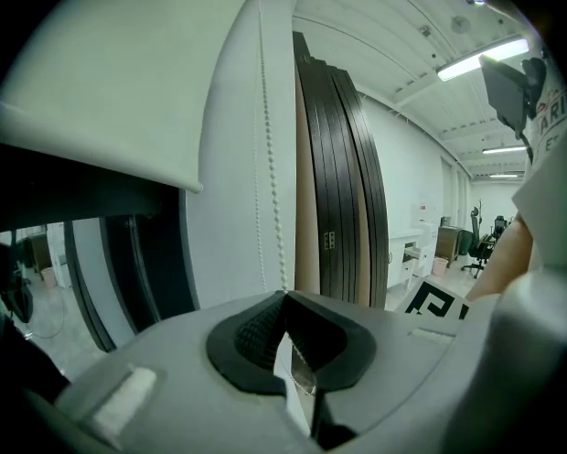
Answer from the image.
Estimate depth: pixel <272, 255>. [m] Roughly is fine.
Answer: About 0.29 meters.
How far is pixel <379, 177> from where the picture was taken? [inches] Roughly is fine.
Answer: Close to 20 inches.
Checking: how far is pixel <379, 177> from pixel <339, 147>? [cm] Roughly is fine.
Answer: Somewhere around 25 centimeters.
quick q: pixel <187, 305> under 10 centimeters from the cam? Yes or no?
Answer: no
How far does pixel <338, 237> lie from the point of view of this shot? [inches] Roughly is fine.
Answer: I'd say 16 inches.
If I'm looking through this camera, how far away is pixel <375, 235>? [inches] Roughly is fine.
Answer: Depth: 21 inches.
